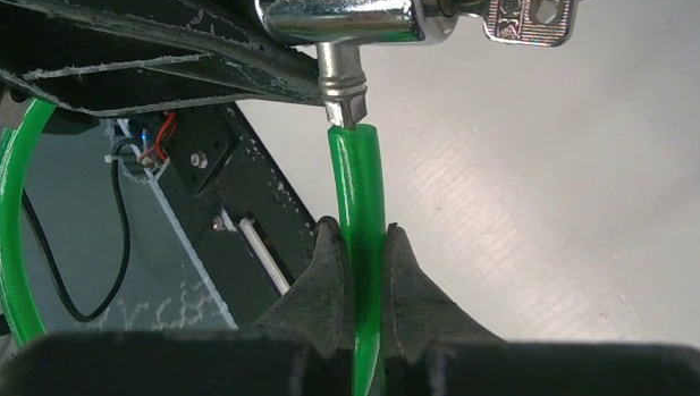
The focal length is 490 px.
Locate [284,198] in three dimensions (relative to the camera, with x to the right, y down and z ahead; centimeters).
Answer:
(-4.7, 0.0, 36.1)

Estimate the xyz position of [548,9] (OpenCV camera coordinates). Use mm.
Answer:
(36, -34, 86)

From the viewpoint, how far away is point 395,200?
30.7 centimetres

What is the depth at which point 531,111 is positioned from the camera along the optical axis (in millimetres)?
250

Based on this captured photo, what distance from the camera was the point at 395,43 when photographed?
3.89 inches

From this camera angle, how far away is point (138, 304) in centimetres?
49.1

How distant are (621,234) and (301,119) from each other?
0.214 meters

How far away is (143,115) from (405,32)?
38.7cm

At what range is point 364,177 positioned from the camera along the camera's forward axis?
11.7 cm

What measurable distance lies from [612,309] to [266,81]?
20.8cm

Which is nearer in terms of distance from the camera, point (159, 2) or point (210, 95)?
point (159, 2)

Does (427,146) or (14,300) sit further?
(427,146)

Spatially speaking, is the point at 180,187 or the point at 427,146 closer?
the point at 427,146

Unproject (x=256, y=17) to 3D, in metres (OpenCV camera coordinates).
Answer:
(-0.020, -0.039, 0.106)

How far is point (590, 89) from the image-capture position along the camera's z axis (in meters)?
0.231

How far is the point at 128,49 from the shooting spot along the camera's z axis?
0.116 metres

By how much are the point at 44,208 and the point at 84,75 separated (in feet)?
1.765

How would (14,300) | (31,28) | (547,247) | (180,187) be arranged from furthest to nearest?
(180,187) → (547,247) → (14,300) → (31,28)

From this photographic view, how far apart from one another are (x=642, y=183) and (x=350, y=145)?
0.177 meters

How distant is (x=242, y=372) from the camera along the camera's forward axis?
3.3cm

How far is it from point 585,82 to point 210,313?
34.1 centimetres

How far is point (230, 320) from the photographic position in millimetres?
411

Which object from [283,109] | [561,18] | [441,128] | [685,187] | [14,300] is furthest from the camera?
[283,109]
